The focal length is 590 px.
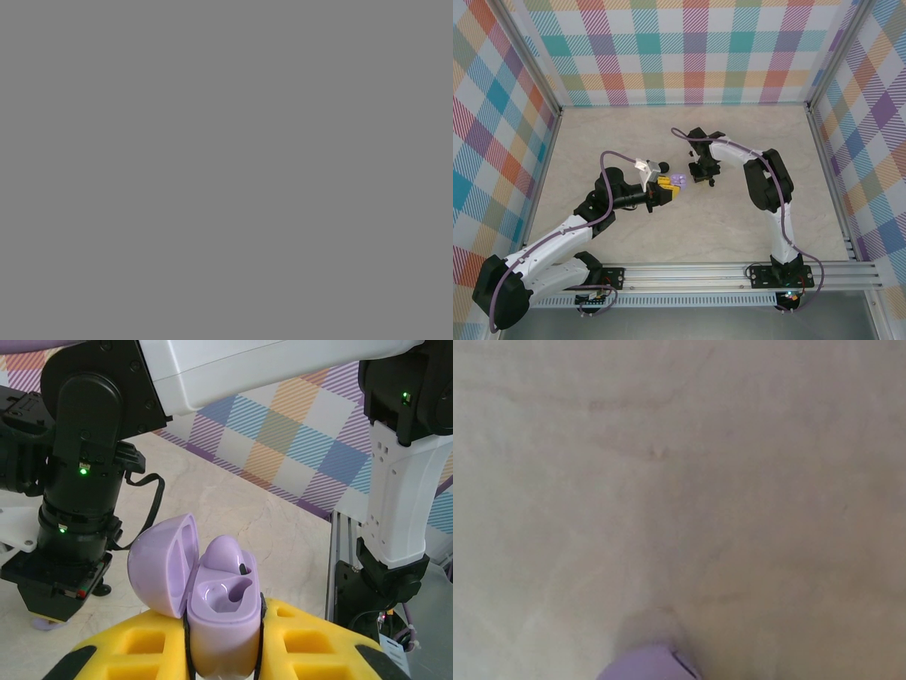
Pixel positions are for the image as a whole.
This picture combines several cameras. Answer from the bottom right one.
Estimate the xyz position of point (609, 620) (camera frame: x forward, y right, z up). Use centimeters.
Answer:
(9.1, -1.0, -1.7)

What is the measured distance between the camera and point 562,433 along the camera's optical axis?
0.081 m

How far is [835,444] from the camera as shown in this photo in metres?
0.072

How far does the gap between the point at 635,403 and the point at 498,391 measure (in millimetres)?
19

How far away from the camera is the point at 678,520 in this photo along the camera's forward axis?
82mm

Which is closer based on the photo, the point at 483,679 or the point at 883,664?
the point at 883,664

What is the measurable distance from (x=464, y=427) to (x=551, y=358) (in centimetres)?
1.7

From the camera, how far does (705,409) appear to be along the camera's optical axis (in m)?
0.075

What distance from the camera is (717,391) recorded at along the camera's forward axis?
0.241 feet

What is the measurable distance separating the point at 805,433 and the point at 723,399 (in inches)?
0.44

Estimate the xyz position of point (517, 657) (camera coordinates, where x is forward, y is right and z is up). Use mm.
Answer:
(98, -26, -24)

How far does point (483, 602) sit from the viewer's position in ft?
0.314

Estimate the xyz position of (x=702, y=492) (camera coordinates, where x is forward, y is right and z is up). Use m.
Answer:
(0.079, 0.003, 0.002)

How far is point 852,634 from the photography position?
81mm

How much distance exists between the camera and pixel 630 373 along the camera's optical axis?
75 mm

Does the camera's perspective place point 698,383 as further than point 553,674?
No

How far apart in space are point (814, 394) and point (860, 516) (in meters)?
0.017

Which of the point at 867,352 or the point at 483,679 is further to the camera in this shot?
the point at 483,679

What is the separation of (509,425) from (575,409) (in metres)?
0.010

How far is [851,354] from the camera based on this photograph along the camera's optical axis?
0.067 m

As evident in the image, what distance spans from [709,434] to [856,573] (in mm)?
27
